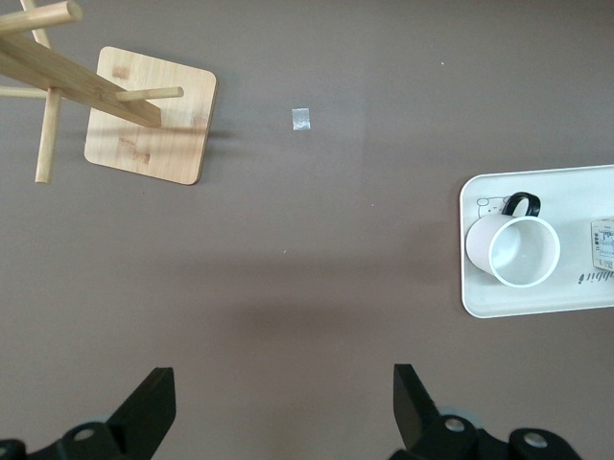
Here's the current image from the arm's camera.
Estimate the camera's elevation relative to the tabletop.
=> It's 548 millimeters up.
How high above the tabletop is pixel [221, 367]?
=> It's 0 millimeters up.
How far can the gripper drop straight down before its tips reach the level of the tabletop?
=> The tips are 392 millimeters up.
